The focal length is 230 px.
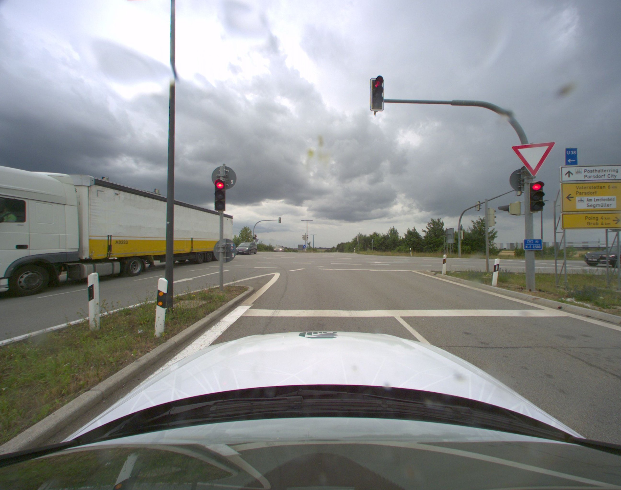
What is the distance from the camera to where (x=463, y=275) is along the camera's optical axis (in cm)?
1122

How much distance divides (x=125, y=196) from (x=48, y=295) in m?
4.85

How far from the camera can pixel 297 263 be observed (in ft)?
58.4

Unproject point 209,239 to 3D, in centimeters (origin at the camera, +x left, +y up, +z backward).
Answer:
(811, 30, -1797)

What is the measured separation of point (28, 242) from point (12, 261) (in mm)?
639

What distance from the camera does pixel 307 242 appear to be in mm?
49137

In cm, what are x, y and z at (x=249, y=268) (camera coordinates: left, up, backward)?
(389, -147, -1385)

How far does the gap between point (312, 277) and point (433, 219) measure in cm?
3944

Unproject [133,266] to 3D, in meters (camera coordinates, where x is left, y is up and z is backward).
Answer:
(8.59, -1.09, -10.99)

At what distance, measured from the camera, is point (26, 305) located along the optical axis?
19.3 ft

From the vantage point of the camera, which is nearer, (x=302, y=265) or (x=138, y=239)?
(x=138, y=239)

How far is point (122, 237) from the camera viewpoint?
33.2 ft

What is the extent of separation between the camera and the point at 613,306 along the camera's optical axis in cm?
499

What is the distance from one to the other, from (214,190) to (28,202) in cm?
572

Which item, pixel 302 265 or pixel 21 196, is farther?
pixel 302 265

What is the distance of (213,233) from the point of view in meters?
18.5

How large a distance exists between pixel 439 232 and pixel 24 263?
4593 cm

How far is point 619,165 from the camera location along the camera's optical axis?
8.37m

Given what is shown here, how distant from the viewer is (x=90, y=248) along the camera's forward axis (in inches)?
349

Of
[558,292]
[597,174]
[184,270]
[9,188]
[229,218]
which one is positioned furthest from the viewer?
[229,218]

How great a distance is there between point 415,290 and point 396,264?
1037 cm

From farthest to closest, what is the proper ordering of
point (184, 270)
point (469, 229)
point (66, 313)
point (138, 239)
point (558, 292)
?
point (469, 229) → point (184, 270) → point (138, 239) → point (558, 292) → point (66, 313)

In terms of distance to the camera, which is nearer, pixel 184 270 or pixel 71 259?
pixel 71 259
